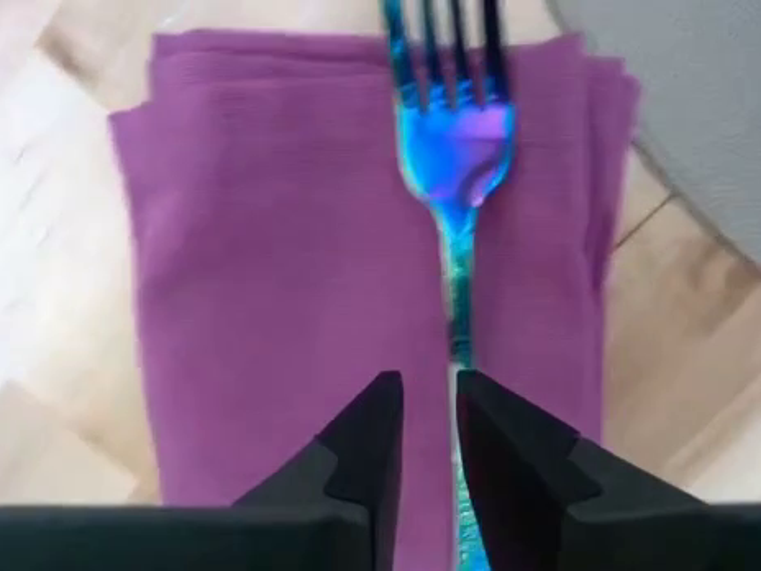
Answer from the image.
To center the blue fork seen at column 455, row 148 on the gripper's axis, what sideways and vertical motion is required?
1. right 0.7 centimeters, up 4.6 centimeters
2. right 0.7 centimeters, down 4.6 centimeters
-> 1
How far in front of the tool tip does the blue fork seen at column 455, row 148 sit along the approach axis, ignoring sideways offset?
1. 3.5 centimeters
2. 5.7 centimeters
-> 1
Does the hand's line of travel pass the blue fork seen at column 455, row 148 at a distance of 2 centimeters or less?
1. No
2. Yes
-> 1
